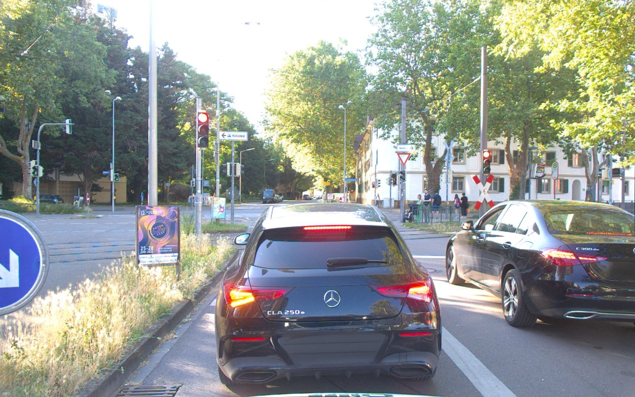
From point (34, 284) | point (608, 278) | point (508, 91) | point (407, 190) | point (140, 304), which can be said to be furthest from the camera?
point (407, 190)

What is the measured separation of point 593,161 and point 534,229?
168ft

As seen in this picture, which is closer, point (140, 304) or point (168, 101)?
point (140, 304)

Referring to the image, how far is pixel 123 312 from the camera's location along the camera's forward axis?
520 centimetres

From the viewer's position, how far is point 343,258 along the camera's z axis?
3.73 meters

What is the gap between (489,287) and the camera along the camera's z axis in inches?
303

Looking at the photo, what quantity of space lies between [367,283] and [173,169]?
58151 mm

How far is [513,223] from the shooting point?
7116mm

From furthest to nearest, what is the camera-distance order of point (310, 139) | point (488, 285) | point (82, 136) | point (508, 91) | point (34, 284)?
point (310, 139) → point (82, 136) → point (508, 91) → point (488, 285) → point (34, 284)

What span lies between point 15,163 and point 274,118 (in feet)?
99.9

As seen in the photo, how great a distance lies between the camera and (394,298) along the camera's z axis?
3.67m

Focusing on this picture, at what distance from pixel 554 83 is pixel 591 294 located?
108 feet

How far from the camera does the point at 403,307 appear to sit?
12.1 ft

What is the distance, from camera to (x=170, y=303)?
6627 mm

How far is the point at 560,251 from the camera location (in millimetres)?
5600

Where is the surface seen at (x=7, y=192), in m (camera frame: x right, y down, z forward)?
(-32.59, -0.32, 55.13)

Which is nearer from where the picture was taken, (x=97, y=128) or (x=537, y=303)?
(x=537, y=303)

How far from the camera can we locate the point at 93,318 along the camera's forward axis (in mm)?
5648

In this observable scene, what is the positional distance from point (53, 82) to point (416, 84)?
28967 millimetres

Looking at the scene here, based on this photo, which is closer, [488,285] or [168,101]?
[488,285]

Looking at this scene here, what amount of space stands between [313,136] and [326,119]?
136 inches

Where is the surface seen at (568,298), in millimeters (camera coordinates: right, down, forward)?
(2469, 987, 5363)

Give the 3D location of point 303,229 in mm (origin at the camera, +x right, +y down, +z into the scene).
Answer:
(-146, 246, 4044)
